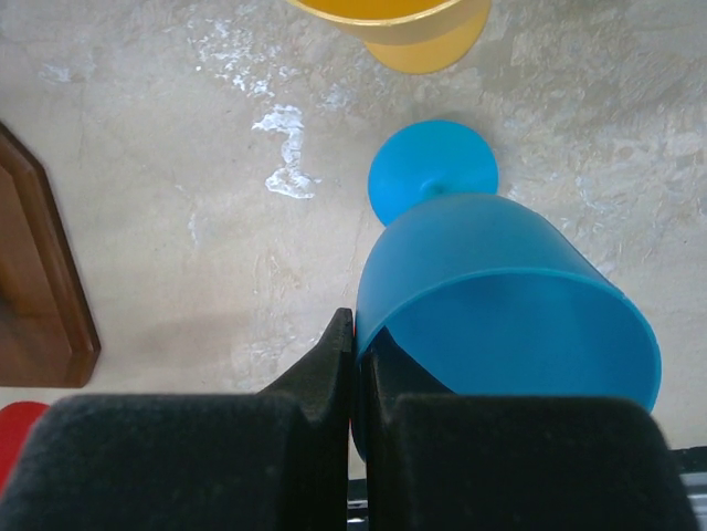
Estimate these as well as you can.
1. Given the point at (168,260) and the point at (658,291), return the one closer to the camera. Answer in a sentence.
Of the point at (168,260) and the point at (658,291), nearest the camera position is the point at (658,291).
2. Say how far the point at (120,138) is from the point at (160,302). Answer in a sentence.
The distance of the point at (120,138) from the point at (160,302) is about 12.2 centimeters.
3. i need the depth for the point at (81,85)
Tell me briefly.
The point at (81,85) is at a depth of 28.7 centimeters.
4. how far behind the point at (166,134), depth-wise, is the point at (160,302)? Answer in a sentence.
The offset in depth of the point at (160,302) relative to the point at (166,134) is 4.5 centimeters.
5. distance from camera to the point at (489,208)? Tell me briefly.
The point at (489,208) sits 13.3 centimeters from the camera.
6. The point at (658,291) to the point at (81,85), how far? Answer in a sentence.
The segment joining the point at (658,291) and the point at (81,85) has a length of 40.0 centimeters.
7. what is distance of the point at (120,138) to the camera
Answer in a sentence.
The camera is separated from the point at (120,138) by 29.5 centimeters.
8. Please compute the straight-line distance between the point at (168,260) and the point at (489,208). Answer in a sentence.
The point at (168,260) and the point at (489,208) sit about 26.2 centimeters from each other.
